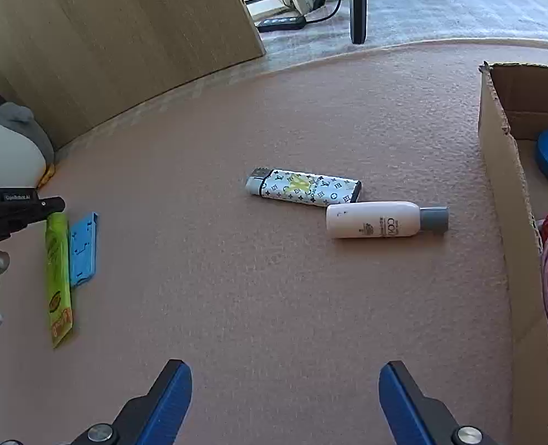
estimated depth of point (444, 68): 0.27 m
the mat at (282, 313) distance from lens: 0.20 m
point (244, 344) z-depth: 0.20 m
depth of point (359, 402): 0.16 m
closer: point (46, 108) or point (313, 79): point (313, 79)
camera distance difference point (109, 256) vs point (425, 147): 0.06 m
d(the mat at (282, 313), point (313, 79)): 0.23 m
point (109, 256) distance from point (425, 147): 0.28 m
